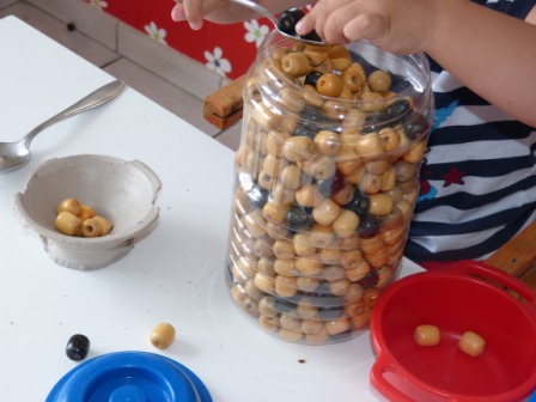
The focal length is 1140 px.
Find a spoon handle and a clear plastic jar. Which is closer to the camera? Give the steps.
Spoon handle: pixel (80, 107), depth ≈ 99.4 cm
Clear plastic jar: pixel (324, 186), depth ≈ 79.0 cm
Compare the depths: 79.0 < 99.4
Closer to the camera: clear plastic jar
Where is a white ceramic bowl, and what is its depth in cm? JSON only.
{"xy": [95, 192], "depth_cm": 90.3}
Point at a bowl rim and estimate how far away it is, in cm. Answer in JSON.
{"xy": [91, 241], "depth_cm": 82.9}
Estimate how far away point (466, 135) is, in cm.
104.1
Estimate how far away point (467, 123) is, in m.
1.039
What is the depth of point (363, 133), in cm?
78.5
